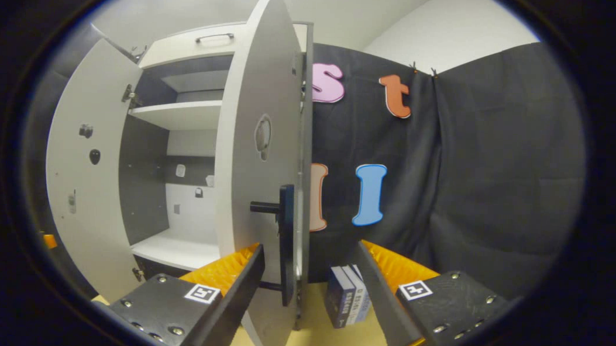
> Is the spot at pixel (316, 104) farther from the camera than the spot at pixel (199, 130), or is it the other way around? Return JSON.
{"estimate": "spot at pixel (316, 104)"}
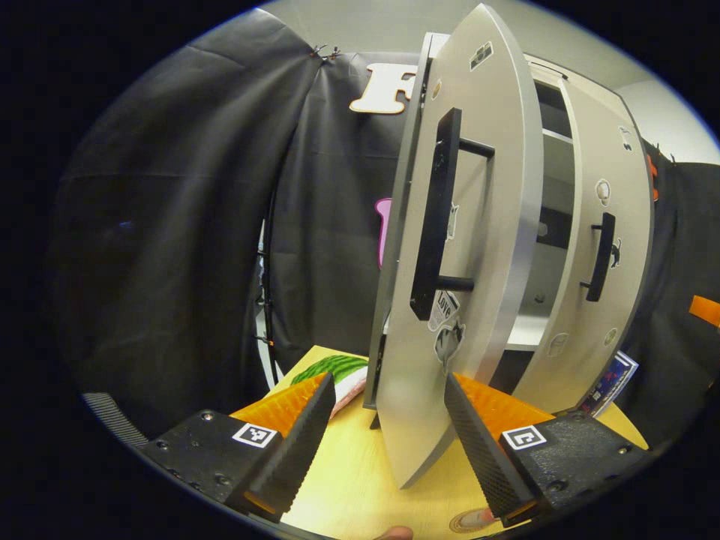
> Is the spot at pixel (319, 323) farther from the camera than the spot at pixel (302, 169), or is it the other way around? Return JSON.
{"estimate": "spot at pixel (319, 323)"}
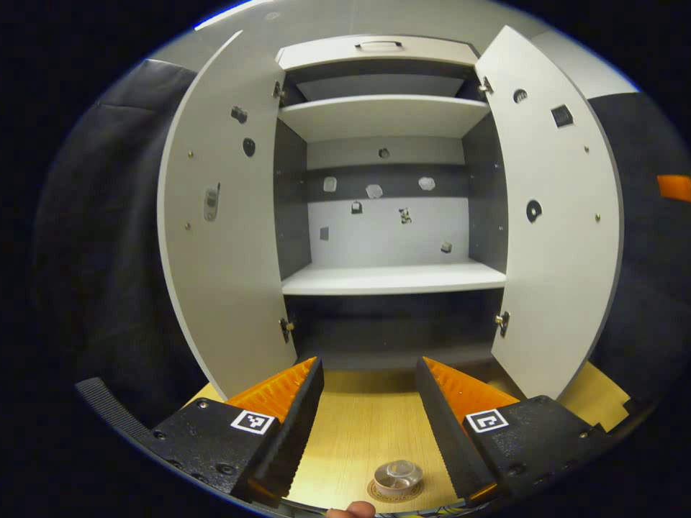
> Is the spot at pixel (263, 219) farther from the camera than the spot at pixel (306, 320), or is it the other way around? Return JSON.
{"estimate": "spot at pixel (306, 320)"}
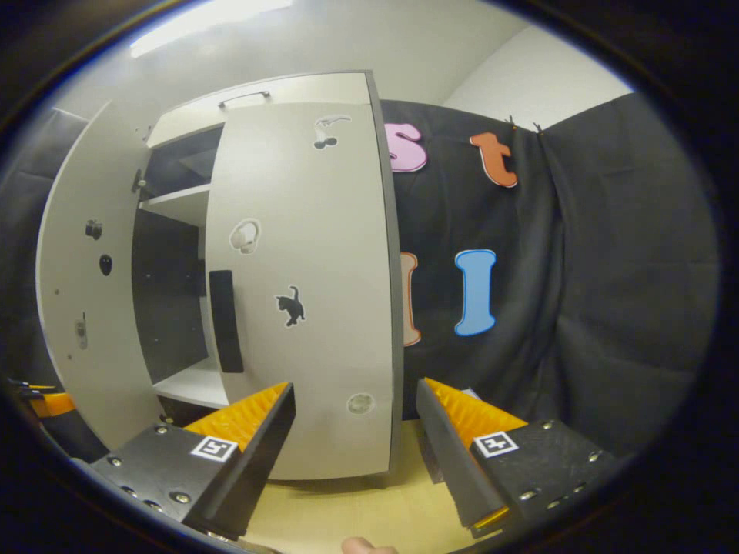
> Is the spot at pixel (433, 230) farther from the camera than the spot at pixel (380, 226), or is it the other way around? Return JSON.
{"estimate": "spot at pixel (433, 230)"}
